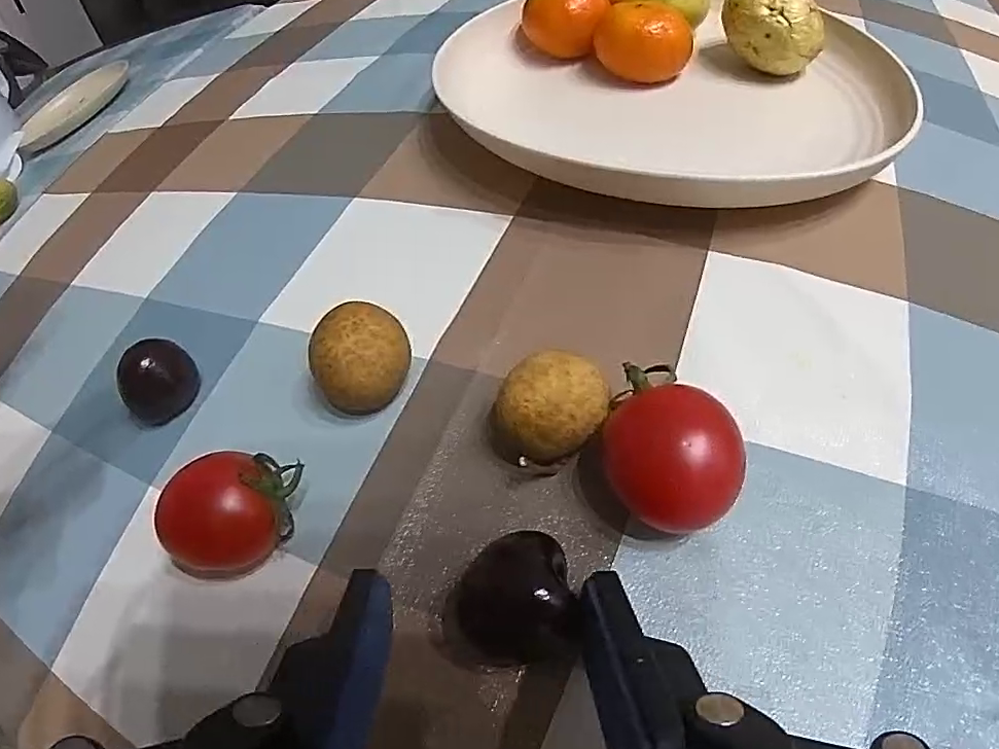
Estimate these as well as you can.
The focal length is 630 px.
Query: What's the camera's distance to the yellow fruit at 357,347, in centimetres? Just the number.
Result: 16.5
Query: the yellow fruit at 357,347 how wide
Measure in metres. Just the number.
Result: 0.030
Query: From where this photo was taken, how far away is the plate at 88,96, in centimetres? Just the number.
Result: 69.4
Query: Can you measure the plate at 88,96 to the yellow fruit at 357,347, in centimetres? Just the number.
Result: 89.5
